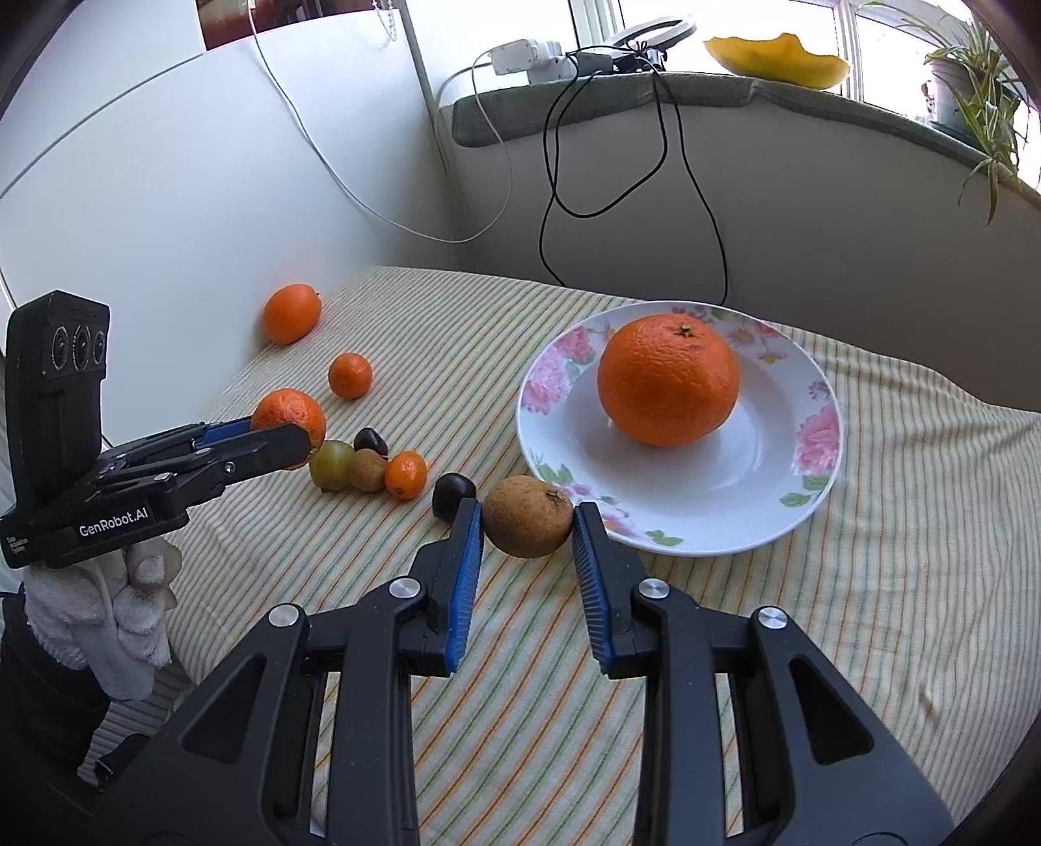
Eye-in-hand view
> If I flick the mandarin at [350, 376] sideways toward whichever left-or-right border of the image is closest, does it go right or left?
left
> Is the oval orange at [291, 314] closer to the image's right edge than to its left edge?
no
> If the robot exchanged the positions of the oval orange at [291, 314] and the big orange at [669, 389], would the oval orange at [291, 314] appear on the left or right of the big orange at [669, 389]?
right
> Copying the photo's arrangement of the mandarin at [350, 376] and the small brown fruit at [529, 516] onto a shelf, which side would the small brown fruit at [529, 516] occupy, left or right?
right
